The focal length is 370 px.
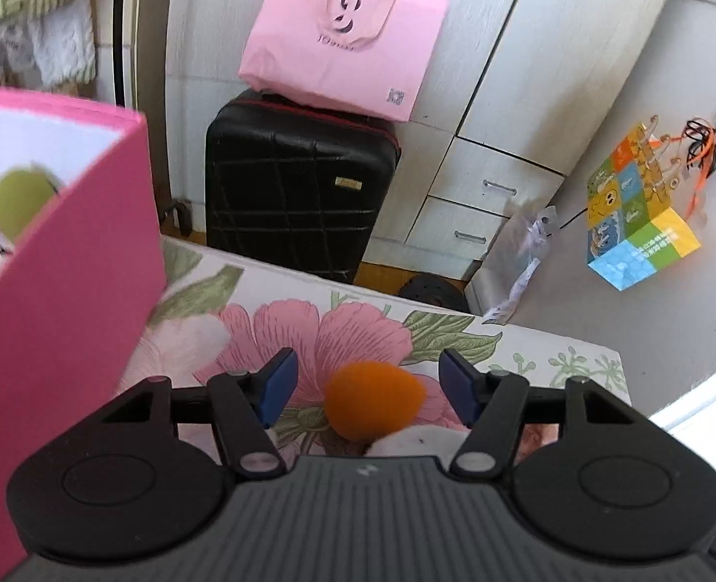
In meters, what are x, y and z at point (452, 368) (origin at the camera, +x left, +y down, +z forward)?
(-0.034, 0.028, 0.128)

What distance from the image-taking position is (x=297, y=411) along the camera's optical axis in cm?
17.7

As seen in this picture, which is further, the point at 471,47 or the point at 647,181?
the point at 471,47

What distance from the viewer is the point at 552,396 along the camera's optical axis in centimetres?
8.8

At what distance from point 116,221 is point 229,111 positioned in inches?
22.02

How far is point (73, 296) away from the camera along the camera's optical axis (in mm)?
103

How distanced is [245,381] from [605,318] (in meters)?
0.738

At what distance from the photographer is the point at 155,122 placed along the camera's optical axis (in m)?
0.882

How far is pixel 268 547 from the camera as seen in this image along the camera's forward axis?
42 millimetres

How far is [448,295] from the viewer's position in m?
1.109

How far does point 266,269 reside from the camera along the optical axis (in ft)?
0.742

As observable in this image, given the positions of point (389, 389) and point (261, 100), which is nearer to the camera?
point (389, 389)

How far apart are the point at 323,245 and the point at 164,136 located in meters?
0.621

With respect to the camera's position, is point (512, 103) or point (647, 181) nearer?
point (647, 181)

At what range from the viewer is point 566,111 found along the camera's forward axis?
27.13 inches

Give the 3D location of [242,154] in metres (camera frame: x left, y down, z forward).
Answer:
(0.201, -0.235, 0.587)

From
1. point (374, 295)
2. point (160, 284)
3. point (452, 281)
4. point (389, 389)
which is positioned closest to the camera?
point (389, 389)

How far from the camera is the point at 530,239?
0.872 m

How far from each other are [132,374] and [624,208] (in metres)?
0.684

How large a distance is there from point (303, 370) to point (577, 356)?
0.216 m

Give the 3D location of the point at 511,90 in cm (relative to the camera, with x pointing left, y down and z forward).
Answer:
(-33.7, -43.5, 67.1)

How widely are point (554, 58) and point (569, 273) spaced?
0.498 meters

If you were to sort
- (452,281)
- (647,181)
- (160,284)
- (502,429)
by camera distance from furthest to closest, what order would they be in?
(452,281) > (647,181) > (160,284) > (502,429)
